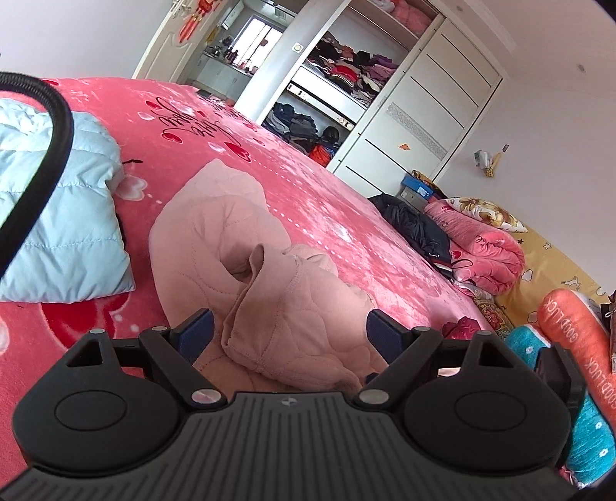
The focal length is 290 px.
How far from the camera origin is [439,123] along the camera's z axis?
2197 mm

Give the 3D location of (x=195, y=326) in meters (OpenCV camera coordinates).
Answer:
(-0.038, 0.032, 0.106)

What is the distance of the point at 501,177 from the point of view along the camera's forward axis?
1685mm

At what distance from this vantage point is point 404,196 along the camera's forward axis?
2.350m

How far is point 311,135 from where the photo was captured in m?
2.422

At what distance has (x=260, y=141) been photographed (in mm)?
1015

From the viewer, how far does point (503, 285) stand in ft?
3.886

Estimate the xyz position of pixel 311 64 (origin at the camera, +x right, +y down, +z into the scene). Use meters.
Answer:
(0.163, -1.494, 2.063)

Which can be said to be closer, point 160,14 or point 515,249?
point 515,249

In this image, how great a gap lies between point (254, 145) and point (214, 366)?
822 mm

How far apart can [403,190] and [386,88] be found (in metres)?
0.905

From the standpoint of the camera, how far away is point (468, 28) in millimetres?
1690

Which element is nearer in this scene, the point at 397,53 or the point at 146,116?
the point at 146,116

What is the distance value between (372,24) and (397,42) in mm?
300

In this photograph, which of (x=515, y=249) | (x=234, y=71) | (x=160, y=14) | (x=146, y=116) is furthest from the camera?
(x=234, y=71)

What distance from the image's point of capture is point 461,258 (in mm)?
1132

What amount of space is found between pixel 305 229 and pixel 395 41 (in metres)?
2.667

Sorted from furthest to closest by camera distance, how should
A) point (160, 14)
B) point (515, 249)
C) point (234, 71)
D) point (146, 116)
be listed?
point (234, 71) > point (160, 14) > point (515, 249) > point (146, 116)

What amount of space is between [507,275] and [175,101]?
1580mm

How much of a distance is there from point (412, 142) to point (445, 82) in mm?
680

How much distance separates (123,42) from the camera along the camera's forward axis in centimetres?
138.8

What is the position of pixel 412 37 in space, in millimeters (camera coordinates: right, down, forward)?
(1067, -1824, 1891)

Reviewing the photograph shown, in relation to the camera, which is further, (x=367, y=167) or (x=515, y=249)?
(x=367, y=167)
